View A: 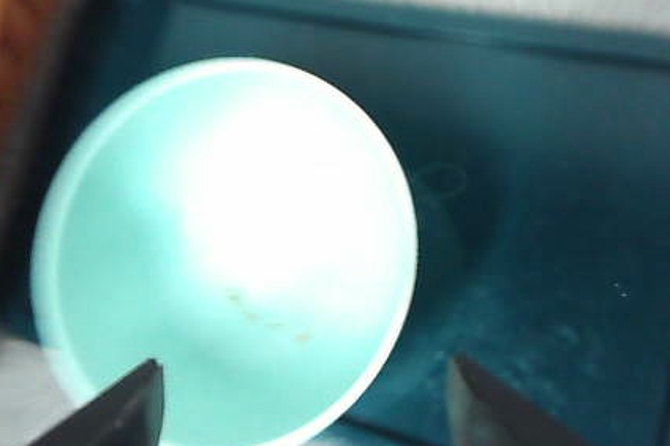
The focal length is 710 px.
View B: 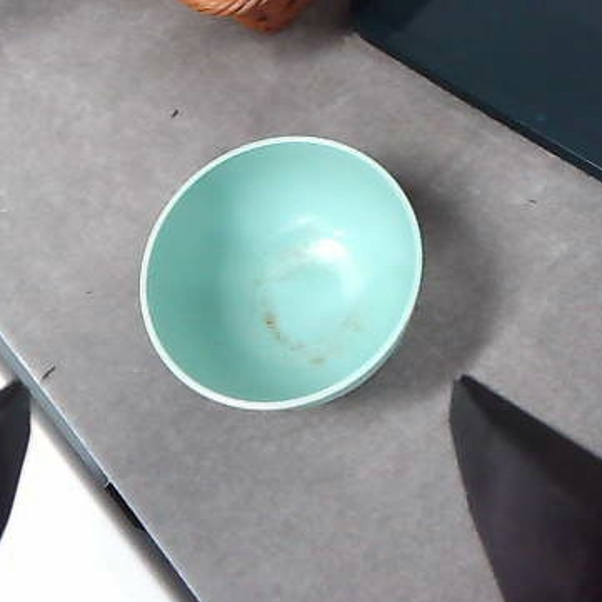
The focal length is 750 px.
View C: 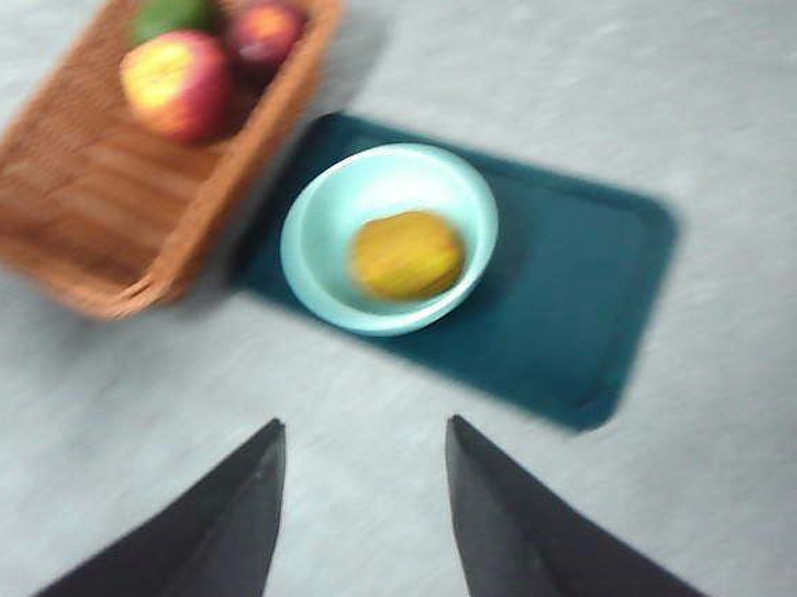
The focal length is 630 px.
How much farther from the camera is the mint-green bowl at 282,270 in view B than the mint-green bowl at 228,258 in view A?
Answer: 0.096 m.
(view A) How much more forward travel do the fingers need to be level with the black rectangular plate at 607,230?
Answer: 0.110 m.
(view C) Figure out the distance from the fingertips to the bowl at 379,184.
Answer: 0.302 m.
